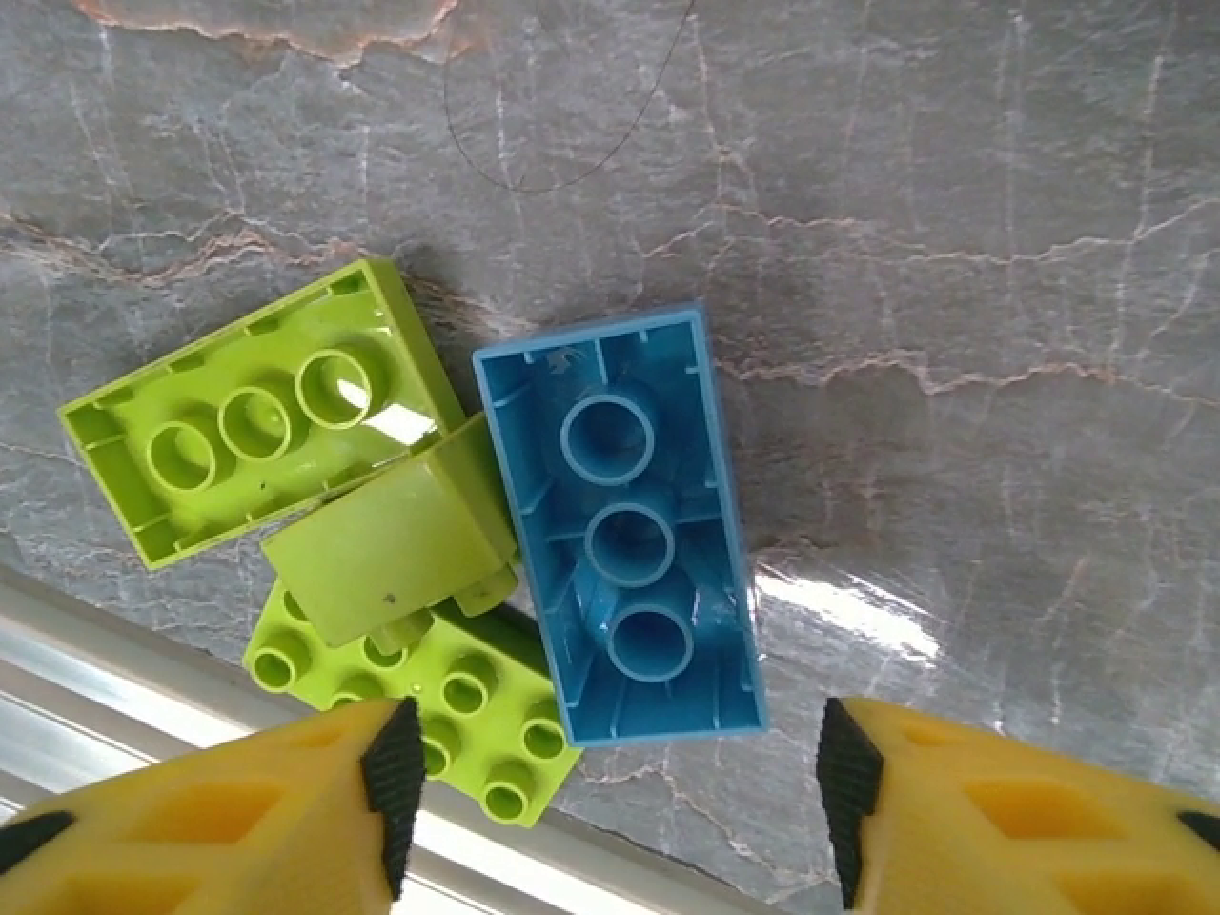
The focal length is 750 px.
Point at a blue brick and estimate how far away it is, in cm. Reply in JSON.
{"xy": [603, 410], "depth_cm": 10.9}
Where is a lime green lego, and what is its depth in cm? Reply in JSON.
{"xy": [286, 408], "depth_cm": 12.0}
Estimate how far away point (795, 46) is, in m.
0.107
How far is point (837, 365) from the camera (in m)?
0.119
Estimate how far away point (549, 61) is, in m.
0.113
